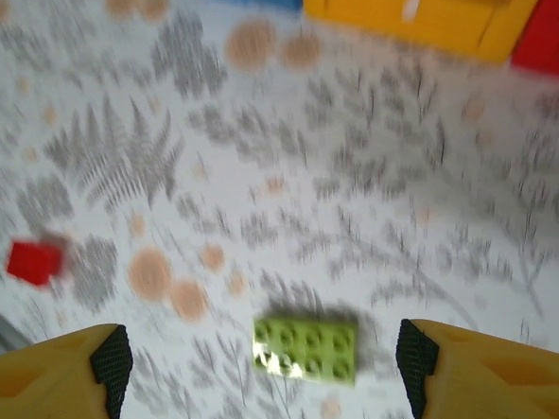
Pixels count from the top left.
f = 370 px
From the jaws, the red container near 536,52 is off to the right as seen in the photo.
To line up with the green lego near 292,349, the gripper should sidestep right.
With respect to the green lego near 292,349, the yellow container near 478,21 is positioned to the right in the frame.
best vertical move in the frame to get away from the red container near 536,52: down
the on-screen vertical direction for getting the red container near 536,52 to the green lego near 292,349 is down
